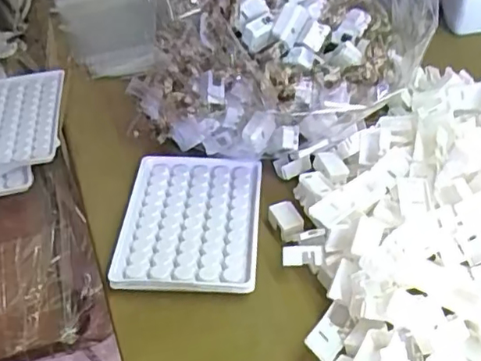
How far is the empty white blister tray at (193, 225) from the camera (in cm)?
42.3
